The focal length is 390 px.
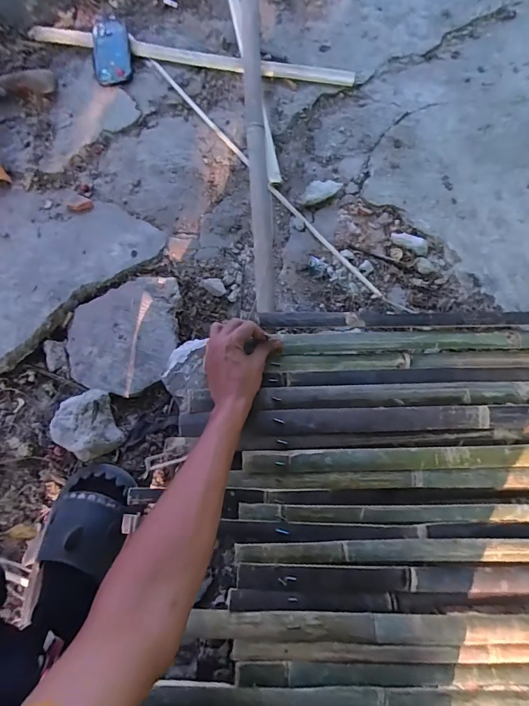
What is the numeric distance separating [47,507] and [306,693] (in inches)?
18.35

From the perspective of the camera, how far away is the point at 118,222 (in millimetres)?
773

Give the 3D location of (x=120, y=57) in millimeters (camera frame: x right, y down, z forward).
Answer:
(-338, -696, 912)

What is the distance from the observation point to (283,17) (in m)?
0.95

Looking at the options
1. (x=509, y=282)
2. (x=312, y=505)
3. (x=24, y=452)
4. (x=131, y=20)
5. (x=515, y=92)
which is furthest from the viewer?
(x=131, y=20)

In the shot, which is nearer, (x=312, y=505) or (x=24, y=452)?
(x=312, y=505)

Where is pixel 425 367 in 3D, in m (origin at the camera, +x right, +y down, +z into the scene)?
(0.255, 0.023, 0.613)

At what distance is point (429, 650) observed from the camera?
509 millimetres

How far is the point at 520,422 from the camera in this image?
1.897 ft

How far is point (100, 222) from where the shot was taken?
2.539 feet

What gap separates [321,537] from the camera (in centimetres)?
54.5

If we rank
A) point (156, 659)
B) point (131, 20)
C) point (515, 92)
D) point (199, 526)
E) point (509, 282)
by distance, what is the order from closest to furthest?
1. point (156, 659)
2. point (199, 526)
3. point (509, 282)
4. point (515, 92)
5. point (131, 20)

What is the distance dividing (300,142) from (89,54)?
23.07 inches

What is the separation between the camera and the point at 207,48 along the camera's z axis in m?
0.93

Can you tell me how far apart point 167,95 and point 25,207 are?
0.41m

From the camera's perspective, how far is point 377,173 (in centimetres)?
79.0

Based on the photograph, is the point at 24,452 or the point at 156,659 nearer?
the point at 156,659

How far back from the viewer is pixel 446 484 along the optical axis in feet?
1.86

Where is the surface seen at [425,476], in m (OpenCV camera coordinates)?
(0.235, 0.181, 0.567)

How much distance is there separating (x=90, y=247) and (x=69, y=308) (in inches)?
5.29

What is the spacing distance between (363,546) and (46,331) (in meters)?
0.62

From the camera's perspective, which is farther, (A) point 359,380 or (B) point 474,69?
(B) point 474,69

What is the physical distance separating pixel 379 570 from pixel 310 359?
1.037 ft
